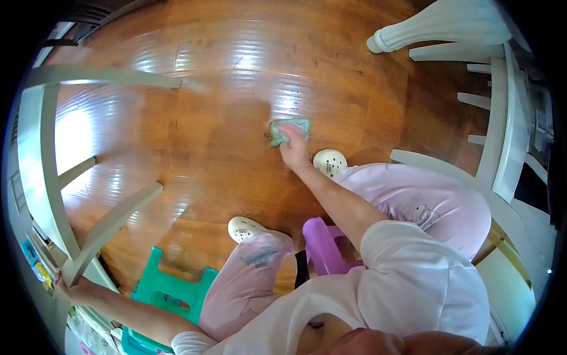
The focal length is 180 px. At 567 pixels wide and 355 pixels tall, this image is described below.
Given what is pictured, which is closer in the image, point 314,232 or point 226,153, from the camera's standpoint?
point 226,153

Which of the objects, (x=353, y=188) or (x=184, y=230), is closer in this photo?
(x=353, y=188)

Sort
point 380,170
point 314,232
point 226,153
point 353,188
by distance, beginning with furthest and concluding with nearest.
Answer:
point 314,232
point 226,153
point 353,188
point 380,170

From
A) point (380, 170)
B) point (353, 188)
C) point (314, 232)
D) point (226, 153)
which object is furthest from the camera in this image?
point (314, 232)

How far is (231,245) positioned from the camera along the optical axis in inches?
26.08

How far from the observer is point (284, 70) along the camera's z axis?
44.3 centimetres

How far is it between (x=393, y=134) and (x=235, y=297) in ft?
2.20

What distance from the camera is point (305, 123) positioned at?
49.9 cm

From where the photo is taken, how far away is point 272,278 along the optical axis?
0.44 metres

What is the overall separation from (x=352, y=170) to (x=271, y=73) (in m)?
0.37

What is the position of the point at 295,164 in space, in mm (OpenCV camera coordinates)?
(23, -43, 425)

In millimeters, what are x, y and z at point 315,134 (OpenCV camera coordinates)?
(86, -143, 519)

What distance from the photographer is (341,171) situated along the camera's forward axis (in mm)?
523

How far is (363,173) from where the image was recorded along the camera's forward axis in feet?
1.50

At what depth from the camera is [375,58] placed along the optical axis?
435mm

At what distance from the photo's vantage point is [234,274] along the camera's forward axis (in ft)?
1.24

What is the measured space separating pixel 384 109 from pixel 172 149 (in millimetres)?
707

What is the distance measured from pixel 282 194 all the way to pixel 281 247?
17.5cm

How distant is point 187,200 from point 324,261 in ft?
1.64

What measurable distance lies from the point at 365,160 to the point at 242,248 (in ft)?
1.61

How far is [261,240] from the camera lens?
1.857ft

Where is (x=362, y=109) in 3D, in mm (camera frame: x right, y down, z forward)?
(240, -234, 502)

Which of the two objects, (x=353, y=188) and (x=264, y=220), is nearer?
(x=353, y=188)
